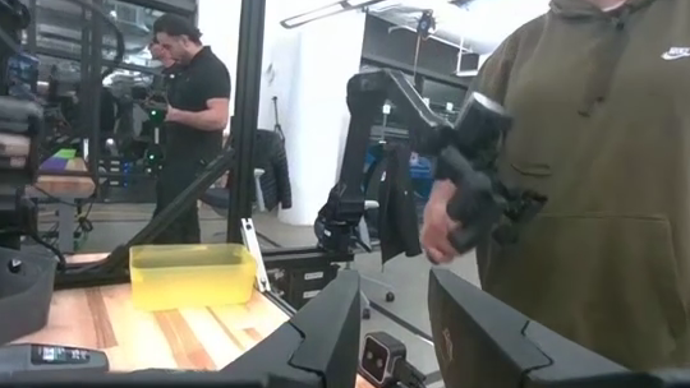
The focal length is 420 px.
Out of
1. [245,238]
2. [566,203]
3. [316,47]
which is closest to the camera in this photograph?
[566,203]

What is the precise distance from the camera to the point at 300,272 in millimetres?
906

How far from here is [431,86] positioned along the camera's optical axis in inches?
205.15

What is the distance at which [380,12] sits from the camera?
16.070ft

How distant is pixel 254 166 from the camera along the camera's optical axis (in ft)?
2.654

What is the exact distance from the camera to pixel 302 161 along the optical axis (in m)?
4.388

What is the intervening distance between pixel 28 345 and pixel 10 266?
0.233 metres

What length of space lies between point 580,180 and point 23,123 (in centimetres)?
50.7

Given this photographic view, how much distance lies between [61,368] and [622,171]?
0.606 meters

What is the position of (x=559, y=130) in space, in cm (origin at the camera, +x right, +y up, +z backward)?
(24.9, 7.3, -47.1)

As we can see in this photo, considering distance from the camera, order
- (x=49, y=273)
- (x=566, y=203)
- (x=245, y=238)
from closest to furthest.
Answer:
(x=566, y=203)
(x=49, y=273)
(x=245, y=238)

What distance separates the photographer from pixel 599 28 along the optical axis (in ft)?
1.512

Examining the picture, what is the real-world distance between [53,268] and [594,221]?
0.685 m

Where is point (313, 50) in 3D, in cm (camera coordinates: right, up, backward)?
(-32.8, 153.1, -447.9)

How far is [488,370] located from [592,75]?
0.487 metres

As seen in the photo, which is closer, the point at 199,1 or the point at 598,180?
the point at 598,180

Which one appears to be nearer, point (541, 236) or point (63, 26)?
point (541, 236)

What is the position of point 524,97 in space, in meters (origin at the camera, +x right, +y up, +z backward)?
(0.223, 0.119, -0.507)

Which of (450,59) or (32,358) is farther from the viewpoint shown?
(450,59)

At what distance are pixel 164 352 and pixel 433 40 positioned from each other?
529.0cm

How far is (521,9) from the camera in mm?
4344

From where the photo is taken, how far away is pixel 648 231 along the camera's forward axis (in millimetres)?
408

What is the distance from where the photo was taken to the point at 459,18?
4.984 m
